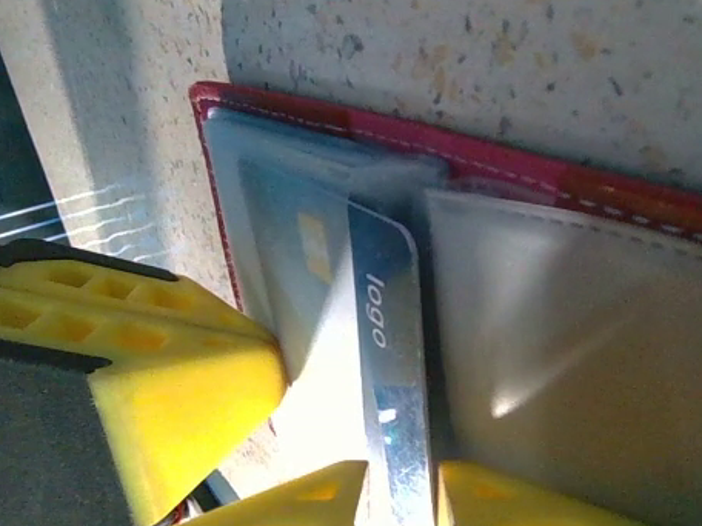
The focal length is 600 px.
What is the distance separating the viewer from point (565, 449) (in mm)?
77

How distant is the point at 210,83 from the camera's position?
0.469 feet

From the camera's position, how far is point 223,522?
7.1cm

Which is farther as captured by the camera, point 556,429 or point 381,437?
point 381,437

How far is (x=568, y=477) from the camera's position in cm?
7.8

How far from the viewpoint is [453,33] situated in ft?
0.238

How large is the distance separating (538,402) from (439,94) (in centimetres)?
4.2

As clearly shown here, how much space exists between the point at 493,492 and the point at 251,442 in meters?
0.180

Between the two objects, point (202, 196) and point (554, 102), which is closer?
point (554, 102)

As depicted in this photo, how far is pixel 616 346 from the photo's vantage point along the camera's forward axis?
64 millimetres

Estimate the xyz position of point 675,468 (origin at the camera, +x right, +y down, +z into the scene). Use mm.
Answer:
(36, 23, 64)

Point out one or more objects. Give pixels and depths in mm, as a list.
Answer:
- blue plastic credit card [377, 322]: 94 mm

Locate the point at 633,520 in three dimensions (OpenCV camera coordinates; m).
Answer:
(0.034, 0.031, 0.069)

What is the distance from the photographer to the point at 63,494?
11.3cm

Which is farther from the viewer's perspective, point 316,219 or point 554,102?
point 316,219

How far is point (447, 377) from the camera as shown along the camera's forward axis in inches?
3.56

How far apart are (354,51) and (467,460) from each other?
66 mm

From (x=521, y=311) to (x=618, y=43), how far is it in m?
0.033
